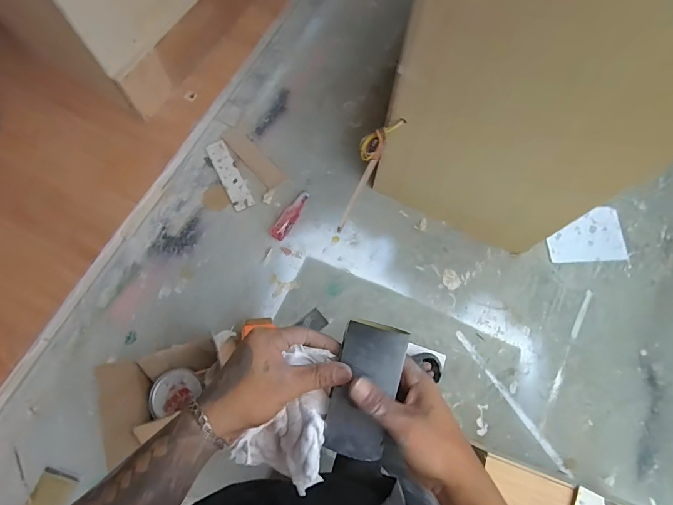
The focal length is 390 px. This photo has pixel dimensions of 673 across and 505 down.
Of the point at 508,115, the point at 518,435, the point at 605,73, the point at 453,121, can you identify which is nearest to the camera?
the point at 605,73

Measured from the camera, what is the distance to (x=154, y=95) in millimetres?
1354

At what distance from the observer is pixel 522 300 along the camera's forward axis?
1.341 metres

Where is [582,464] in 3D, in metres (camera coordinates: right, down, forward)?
(0.760, 0.654, 1.187)

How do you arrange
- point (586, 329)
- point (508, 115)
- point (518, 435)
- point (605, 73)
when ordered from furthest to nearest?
1. point (586, 329)
2. point (518, 435)
3. point (508, 115)
4. point (605, 73)

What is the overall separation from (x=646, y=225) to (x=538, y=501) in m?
1.199

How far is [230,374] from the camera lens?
0.336 m

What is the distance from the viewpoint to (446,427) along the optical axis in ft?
1.075

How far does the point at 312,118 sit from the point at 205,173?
1.486 feet

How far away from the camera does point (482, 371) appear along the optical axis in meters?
1.264

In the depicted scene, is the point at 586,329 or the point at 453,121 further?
the point at 586,329

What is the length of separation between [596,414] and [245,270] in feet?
4.054

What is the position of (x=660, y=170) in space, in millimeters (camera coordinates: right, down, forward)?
(679, -172, 801)

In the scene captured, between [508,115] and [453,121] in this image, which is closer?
[508,115]

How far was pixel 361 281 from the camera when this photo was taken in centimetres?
133.1

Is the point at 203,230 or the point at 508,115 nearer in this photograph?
the point at 508,115

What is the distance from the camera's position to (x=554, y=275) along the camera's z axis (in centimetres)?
136.8

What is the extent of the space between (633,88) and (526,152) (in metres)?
0.244

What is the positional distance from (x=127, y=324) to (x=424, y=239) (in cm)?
105.3

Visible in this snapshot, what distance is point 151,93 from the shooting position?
134.6cm

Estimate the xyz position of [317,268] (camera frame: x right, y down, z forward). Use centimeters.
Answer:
(-6.4, 5.6, 136.1)

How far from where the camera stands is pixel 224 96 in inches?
58.86

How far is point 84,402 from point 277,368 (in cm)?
123.9
